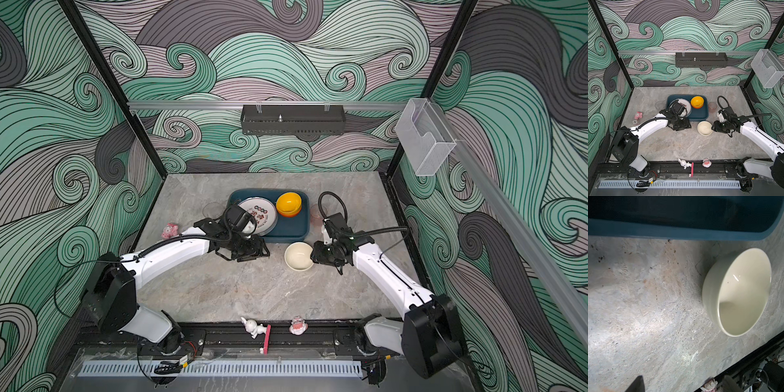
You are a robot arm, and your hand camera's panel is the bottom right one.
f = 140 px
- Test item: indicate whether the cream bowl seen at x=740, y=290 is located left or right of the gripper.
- Right.
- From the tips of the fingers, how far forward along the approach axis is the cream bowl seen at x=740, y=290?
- About 16.3 cm.
